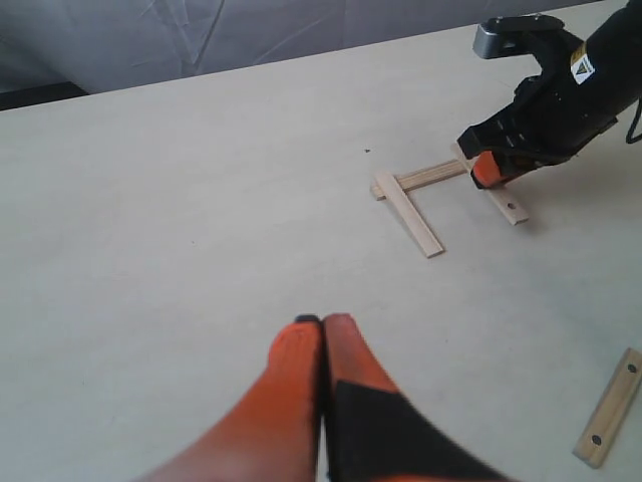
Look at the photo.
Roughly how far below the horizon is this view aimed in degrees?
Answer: 54
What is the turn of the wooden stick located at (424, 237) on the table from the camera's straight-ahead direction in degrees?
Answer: 27
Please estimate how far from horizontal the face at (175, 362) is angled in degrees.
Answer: 0
